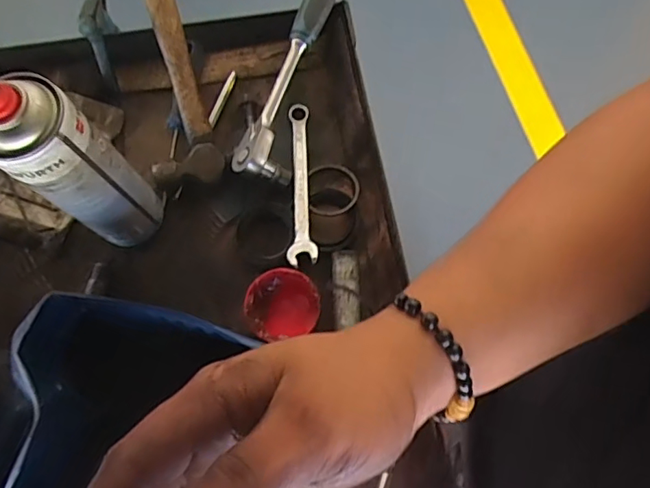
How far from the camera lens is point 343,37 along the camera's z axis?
1.862 ft

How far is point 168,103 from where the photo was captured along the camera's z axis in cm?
56.2

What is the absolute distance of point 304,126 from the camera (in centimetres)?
55.7

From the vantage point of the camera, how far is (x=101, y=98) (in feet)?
1.801

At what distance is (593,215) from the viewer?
268mm

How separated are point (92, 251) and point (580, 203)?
1.416 ft

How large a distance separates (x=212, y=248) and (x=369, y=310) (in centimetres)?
16.4

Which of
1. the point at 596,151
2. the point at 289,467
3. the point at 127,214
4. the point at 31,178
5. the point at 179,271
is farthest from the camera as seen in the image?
the point at 179,271

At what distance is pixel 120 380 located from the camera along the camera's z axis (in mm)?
478

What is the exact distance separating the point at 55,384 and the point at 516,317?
39.3 cm

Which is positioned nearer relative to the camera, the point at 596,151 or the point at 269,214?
the point at 596,151

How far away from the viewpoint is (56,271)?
516 millimetres

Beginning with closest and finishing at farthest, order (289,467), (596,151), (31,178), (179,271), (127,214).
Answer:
1. (289,467)
2. (596,151)
3. (31,178)
4. (127,214)
5. (179,271)

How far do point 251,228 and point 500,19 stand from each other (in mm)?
1265

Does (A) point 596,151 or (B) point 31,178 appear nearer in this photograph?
(A) point 596,151

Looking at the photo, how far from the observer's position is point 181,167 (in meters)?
0.512

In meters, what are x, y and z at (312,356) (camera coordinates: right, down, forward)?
(-0.005, 0.041, 0.197)

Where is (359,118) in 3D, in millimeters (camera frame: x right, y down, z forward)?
(35, -128, 548)

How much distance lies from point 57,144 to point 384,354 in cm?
26.4

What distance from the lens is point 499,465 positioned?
0.393 metres

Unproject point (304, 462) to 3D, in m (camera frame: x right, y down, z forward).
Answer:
(-0.007, 0.071, 0.175)

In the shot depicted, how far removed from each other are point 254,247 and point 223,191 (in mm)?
66
